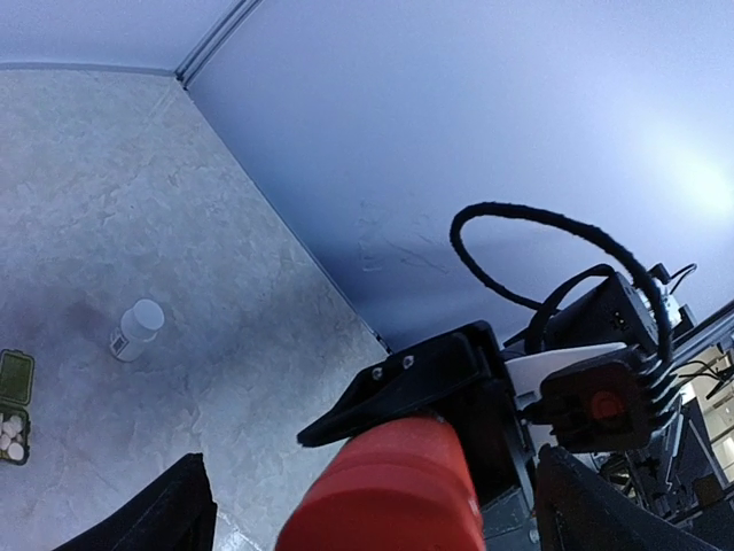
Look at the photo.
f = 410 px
Which is nearer to the camera, would you say: the spot at (681, 280) or the spot at (124, 367)?
a) the spot at (681, 280) b) the spot at (124, 367)
b
Report the depth difference of the spot at (338, 136) with respect to the spot at (83, 278).
a) 1.68 m b) 0.37 m c) 0.79 m d) 3.59 m
b
Work out how far the spot at (192, 70) is from the camera's viewpoint.
a) 0.69 m b) 0.35 m
a
